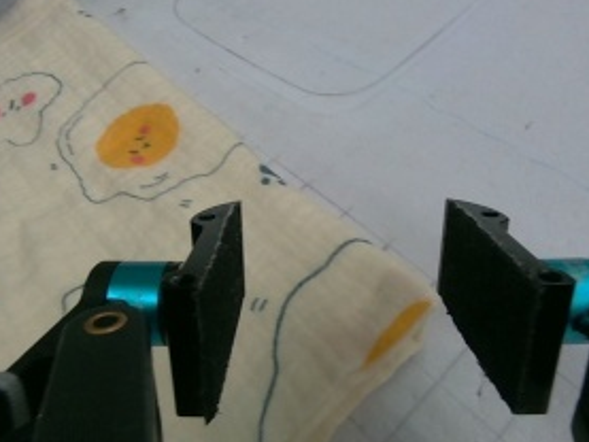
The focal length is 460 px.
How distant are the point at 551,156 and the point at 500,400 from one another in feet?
0.284

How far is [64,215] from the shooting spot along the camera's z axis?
18.7 centimetres

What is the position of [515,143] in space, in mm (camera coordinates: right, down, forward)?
(79, -28, 165)

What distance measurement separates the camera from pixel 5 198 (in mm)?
199

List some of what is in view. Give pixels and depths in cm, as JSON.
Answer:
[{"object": "cloth", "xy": [60, 179], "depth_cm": 19.9}]

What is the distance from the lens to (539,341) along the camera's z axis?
69mm

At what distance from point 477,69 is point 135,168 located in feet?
0.482

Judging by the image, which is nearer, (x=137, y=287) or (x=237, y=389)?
(x=137, y=287)

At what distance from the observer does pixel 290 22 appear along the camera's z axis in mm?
228

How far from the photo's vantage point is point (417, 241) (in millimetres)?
152

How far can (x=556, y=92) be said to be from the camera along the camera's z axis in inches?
6.85

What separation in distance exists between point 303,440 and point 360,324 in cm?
3.5

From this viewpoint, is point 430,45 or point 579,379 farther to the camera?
point 430,45

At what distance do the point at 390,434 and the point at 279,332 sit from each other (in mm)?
42

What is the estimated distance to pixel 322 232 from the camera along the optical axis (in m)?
0.150

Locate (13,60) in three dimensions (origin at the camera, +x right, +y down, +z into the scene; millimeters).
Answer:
(-158, -90, 258)

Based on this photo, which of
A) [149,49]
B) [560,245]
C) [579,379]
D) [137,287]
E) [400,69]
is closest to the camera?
[137,287]

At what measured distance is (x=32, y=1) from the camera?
0.880 ft
